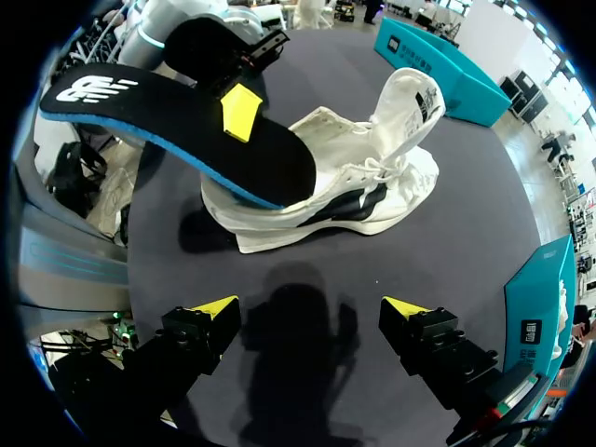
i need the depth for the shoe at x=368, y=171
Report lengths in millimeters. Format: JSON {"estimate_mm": 145}
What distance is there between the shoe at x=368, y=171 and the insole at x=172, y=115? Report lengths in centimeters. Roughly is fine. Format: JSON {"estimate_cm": 14}
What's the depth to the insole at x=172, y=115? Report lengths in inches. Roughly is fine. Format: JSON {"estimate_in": 3}
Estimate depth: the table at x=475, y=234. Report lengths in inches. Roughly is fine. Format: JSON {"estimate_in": 10}
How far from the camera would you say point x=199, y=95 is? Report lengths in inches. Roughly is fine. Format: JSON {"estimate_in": 4}
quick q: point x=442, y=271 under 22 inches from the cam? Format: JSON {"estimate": true}
